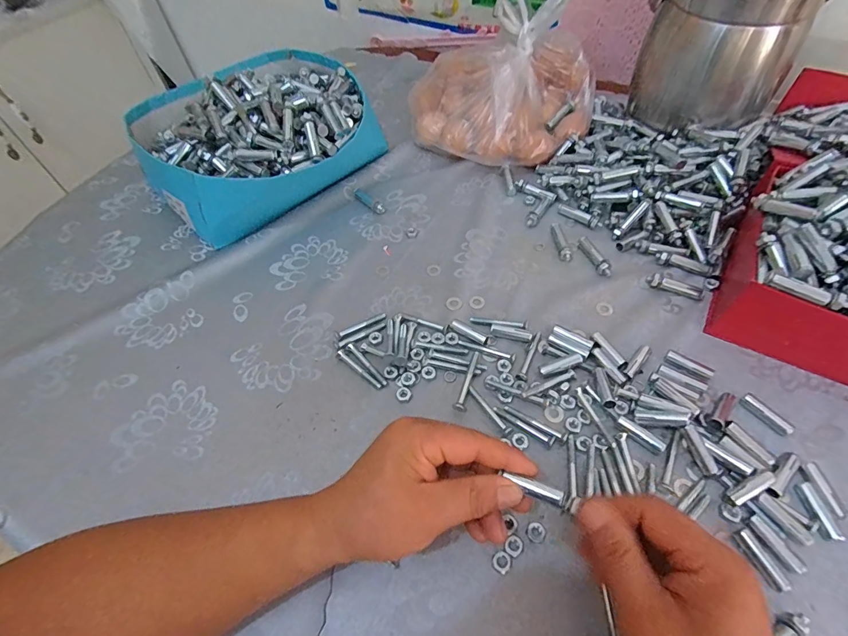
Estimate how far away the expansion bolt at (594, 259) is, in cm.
46.1
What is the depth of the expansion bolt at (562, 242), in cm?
47.9
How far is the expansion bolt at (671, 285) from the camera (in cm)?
43.2
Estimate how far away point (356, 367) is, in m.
0.39
